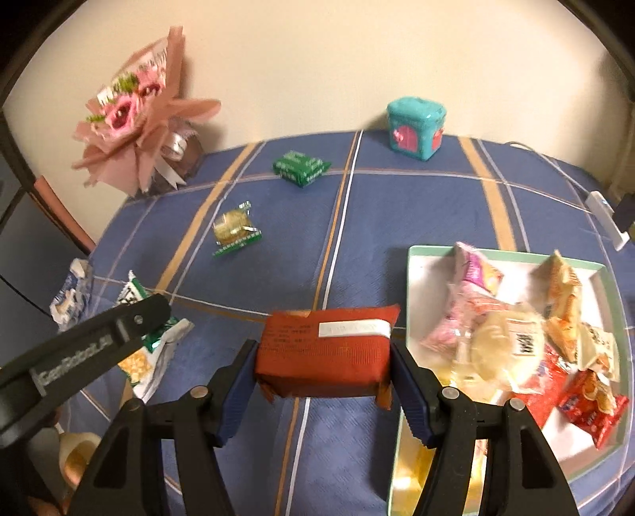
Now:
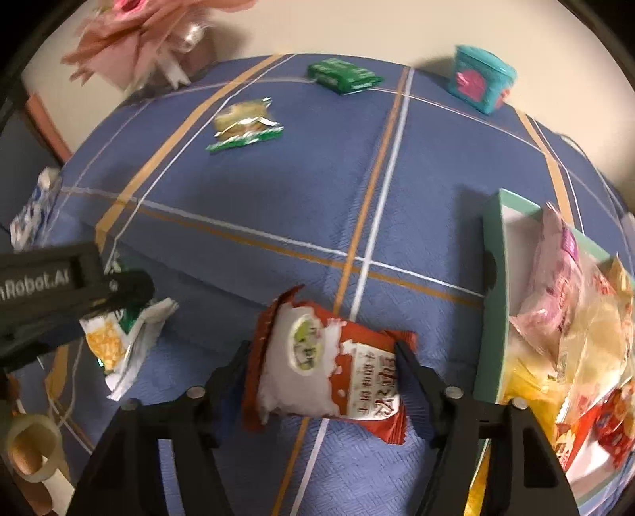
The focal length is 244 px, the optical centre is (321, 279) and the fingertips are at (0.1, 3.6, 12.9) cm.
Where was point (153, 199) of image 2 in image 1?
[183, 294]
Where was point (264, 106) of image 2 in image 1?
[245, 214]
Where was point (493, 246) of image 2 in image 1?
[405, 293]
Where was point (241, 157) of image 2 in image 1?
[236, 259]
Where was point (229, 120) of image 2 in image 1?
[223, 230]
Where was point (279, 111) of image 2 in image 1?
[257, 211]
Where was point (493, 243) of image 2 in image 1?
[405, 291]
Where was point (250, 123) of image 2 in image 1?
[238, 232]
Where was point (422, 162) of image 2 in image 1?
[363, 234]
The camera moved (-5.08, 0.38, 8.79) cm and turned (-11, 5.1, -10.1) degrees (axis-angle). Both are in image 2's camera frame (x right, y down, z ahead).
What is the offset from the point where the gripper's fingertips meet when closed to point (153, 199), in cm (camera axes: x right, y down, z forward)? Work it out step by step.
Same point in image 1: (183, 294)
Lens distortion: too large to triangulate
Estimated depth: about 17.1 cm
Right of the camera: about -14.9 cm
Down from the camera: about -7.2 cm
From the fingertips = (right, down, depth) - fingertips = (-14.9, -7.2, 17.1) - (0.1, 3.6, 12.9) = (-15.0, -10.8, 4.2) cm
Would the fingertips close on that exact spot? no
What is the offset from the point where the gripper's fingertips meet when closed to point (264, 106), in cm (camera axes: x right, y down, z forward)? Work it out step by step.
Same point in image 1: (245, 214)
Lens distortion: too large to triangulate
Estimated depth: about 18.2 cm
Right of the camera: about -5.4 cm
Down from the camera: about -16.3 cm
From the fingertips = (right, down, depth) - fingertips = (-5.4, -16.3, 18.2) - (0.1, 3.6, 12.9) = (-5.5, -19.9, 5.3) cm
Would the fingertips close on that exact spot? no
